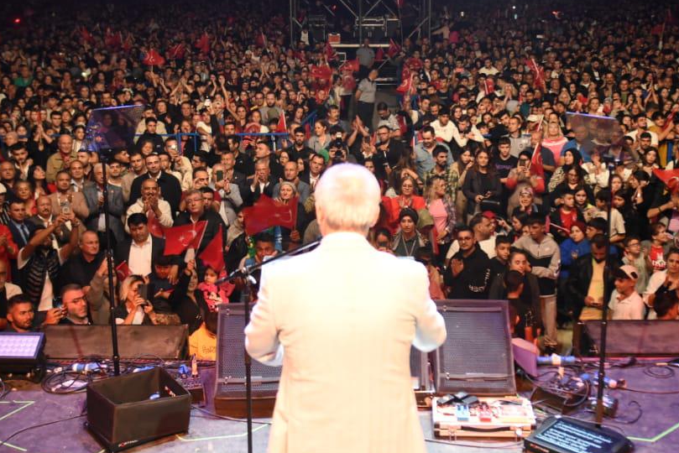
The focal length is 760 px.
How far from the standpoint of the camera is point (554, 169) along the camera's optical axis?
6.69m

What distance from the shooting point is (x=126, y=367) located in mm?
4220

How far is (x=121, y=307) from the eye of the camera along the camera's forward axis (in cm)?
486

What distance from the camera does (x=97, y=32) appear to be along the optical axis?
1832 centimetres

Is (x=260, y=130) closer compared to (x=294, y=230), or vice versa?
(x=294, y=230)

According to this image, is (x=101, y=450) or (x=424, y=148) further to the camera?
(x=424, y=148)

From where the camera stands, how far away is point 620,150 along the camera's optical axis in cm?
368

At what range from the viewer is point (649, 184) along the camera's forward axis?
18.9 feet

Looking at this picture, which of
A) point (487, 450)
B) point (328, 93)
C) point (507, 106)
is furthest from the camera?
point (328, 93)

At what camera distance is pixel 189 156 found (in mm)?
7745

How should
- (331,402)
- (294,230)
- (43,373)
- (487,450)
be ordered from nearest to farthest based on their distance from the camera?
(331,402)
(487,450)
(43,373)
(294,230)

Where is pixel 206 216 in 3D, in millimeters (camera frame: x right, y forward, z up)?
(-957, 5549, 78)

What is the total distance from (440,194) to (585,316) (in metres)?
1.73

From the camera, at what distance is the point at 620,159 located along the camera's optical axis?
3.72 meters

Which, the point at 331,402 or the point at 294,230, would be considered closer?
the point at 331,402

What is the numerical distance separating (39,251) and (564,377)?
3.48m

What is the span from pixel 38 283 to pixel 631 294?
3826mm

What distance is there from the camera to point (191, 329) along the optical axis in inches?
187

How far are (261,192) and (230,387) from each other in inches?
106

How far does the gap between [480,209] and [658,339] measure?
223 centimetres

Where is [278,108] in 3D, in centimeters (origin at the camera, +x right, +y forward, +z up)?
(-75, 930, 146)

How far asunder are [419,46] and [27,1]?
55.9ft

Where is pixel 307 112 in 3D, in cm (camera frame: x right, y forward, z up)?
(-42, 1002, 152)
